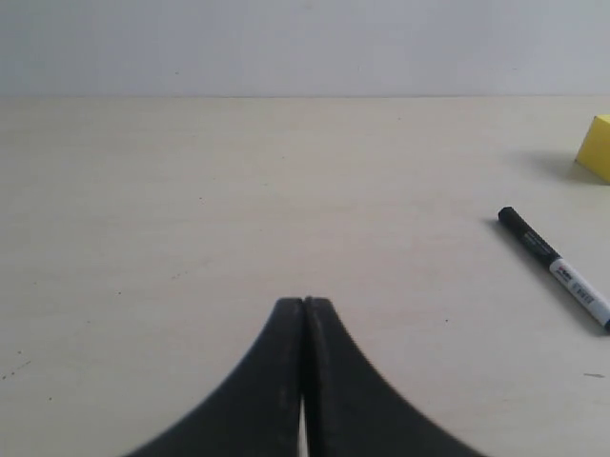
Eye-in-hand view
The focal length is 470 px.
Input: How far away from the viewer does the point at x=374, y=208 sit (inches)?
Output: 18.2 inches
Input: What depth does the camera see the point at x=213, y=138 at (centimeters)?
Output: 56.3 centimeters
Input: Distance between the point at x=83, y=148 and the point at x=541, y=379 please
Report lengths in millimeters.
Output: 489 millimeters
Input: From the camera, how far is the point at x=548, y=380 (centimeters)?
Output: 31.3 centimeters
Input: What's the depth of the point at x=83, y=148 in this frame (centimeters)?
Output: 52.6 centimeters
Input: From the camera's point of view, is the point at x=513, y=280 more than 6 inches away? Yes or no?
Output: yes
